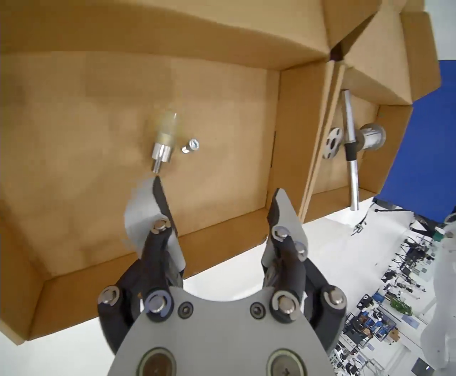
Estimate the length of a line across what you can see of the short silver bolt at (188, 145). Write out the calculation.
Physical span ≈ 2.0 cm
Edge pixels: (181, 148), (198, 143)
Apparent span = √((198 − 181)² + (148 − 143)²) = 18 px
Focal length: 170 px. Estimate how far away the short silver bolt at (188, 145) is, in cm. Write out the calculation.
Depth = focal length × physical span ÷ apparent span = 170 × 2.0 ÷ 18 = 18.9 cm
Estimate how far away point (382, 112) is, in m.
0.371
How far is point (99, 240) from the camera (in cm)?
17.4
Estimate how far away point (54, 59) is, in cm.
11.0
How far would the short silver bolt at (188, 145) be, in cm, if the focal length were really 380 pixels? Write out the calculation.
Depth = focal length × physical span ÷ apparent span = 380 × 2.0 ÷ 18 = 42.2 cm
